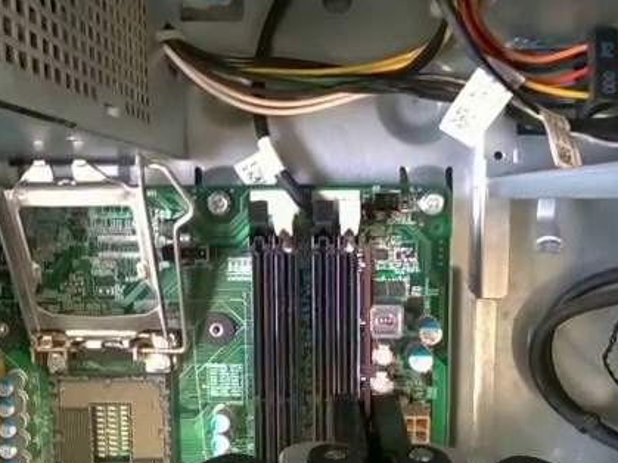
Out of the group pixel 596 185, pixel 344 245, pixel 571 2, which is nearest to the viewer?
pixel 596 185

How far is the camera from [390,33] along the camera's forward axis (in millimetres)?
203

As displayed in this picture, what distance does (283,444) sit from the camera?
0.197 meters

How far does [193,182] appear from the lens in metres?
0.208

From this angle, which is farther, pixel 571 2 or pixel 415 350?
pixel 415 350

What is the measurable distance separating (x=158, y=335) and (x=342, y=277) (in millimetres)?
65

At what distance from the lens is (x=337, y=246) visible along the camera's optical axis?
191 mm

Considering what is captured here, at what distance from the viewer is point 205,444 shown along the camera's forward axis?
204 millimetres

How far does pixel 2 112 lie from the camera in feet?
0.308

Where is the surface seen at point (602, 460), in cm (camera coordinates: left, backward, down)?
(-11.0, -21.1, 8.6)

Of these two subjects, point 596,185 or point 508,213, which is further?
point 508,213

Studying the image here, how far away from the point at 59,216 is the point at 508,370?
0.556ft

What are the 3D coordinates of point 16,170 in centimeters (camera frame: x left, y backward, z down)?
(10.0, -20.2, -2.1)

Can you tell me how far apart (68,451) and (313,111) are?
0.479 ft

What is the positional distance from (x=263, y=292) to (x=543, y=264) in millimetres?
103

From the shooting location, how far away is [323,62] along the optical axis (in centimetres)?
19.9

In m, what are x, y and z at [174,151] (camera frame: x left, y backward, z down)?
(0.044, -0.193, -0.026)

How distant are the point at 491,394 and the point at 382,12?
14.4 cm

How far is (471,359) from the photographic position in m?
0.211

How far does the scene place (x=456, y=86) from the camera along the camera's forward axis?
192 millimetres

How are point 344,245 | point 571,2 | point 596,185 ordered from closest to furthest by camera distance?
point 596,185 → point 571,2 → point 344,245

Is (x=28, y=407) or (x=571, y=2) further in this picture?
(x=28, y=407)

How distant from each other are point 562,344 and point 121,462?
0.166 metres
